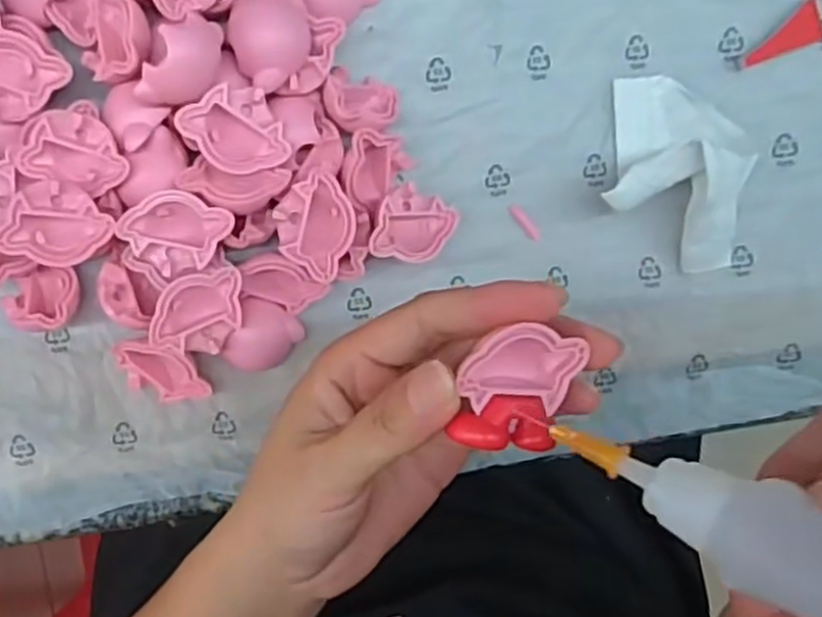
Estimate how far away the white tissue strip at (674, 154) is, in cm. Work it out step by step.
Edge pixels: (681, 86), (681, 271)
Physical span ≈ 6.9 cm
Span in the image = 271 - 86 = 185 px
Focal length ≈ 760 px
Depth = focal length * physical span / span in the image = 760 * 6.9 / 185 = 28.3 cm
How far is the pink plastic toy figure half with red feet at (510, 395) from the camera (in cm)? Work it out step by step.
Edge pixels: (458, 369), (586, 369)
Physical span ≈ 3.4 cm
Span in the image = 586 - 458 = 128 px
Depth = focal length * physical span / span in the image = 760 * 3.4 / 128 = 20.2 cm
